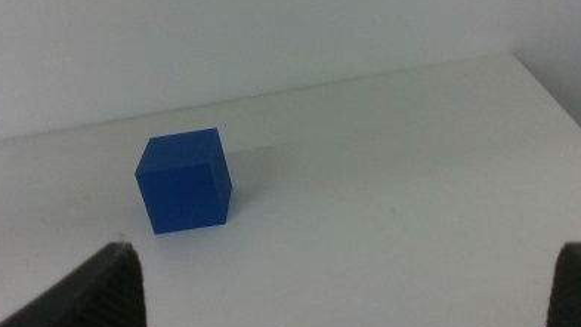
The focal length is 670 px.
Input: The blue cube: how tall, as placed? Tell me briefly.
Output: It's 2.2 inches tall.
